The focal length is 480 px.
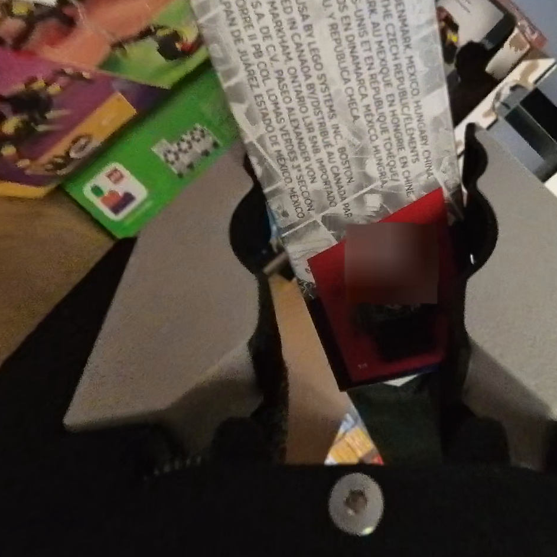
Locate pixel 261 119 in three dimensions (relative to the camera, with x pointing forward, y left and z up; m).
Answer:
(0.095, 0.003, 0.033)

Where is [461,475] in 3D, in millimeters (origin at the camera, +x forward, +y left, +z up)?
(56, -21, -21)

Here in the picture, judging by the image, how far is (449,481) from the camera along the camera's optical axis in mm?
56

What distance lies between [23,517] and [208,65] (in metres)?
0.267

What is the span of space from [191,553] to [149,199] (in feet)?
0.936

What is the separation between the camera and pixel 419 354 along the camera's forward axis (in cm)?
13.1

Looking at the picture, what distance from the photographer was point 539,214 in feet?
0.286

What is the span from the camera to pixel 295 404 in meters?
0.381

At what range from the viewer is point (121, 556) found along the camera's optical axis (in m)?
0.058

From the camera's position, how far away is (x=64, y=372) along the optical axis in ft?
0.261

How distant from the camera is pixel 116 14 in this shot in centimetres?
18.8

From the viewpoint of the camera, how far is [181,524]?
59 millimetres
